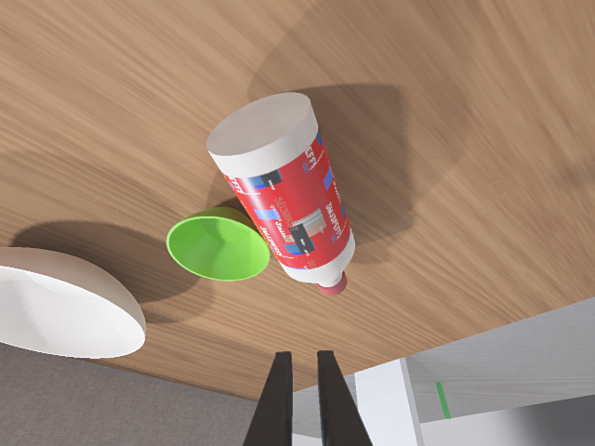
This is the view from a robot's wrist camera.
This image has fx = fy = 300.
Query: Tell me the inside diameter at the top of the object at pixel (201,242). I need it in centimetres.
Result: 9 cm
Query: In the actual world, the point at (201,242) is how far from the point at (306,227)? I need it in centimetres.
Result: 14 cm
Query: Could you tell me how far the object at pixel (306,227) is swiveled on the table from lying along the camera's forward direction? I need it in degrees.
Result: 21 degrees
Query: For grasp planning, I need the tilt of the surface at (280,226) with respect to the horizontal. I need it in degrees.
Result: 9 degrees
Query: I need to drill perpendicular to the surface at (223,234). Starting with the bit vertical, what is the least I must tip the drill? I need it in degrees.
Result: 0 degrees
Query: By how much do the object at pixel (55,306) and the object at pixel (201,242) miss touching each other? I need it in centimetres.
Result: 8 cm
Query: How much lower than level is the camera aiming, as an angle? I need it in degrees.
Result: 44 degrees
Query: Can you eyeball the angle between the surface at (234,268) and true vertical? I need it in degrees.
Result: 28 degrees
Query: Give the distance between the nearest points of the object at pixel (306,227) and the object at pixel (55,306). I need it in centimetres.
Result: 17 cm
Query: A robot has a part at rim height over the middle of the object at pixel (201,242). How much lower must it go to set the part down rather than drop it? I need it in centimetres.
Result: 3 cm
